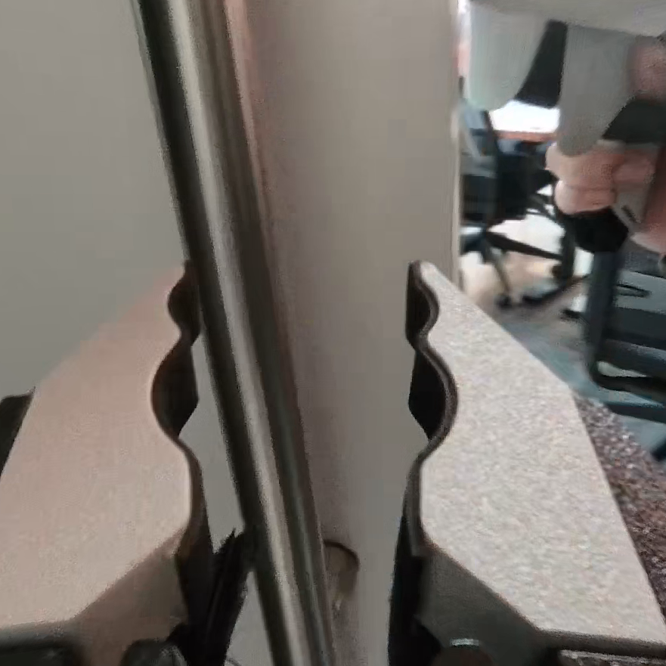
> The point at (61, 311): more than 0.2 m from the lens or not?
Yes.
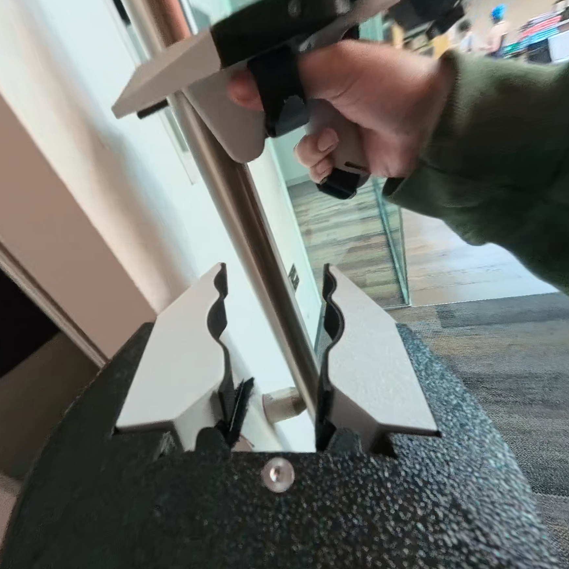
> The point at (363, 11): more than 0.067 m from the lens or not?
Yes.
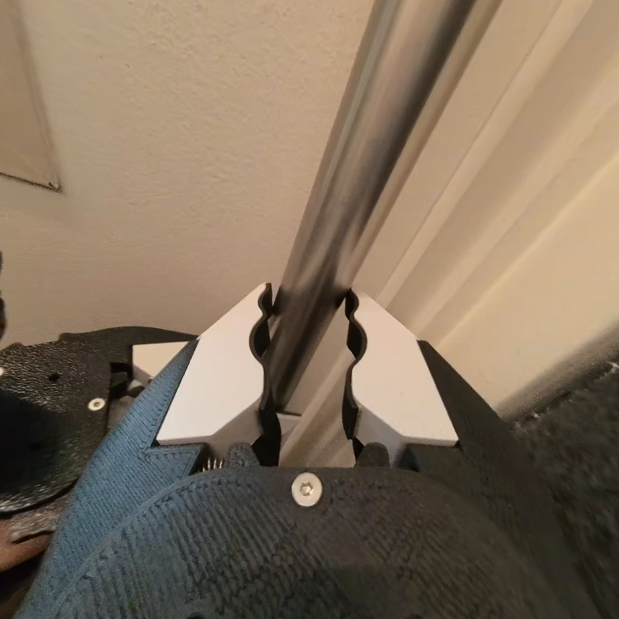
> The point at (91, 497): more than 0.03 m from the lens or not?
Yes.
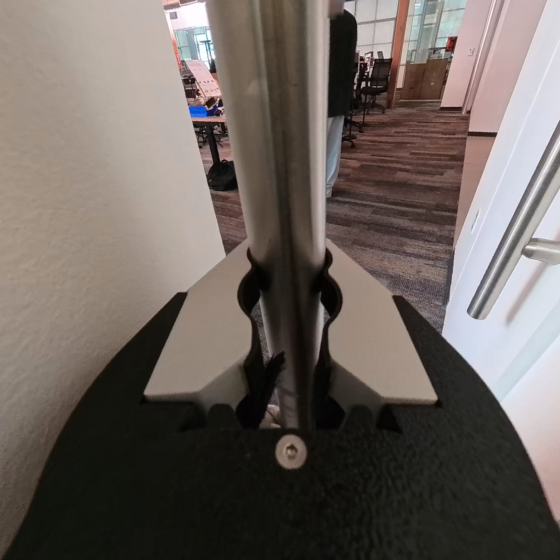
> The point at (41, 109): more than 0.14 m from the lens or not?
No.
